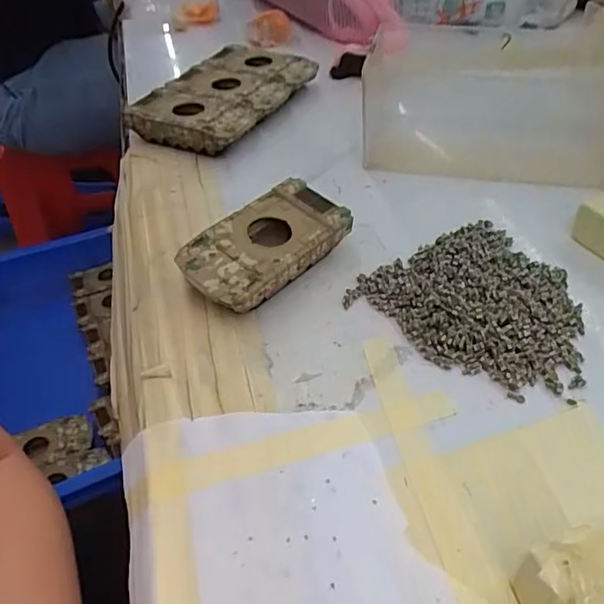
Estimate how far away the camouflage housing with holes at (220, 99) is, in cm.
46.2
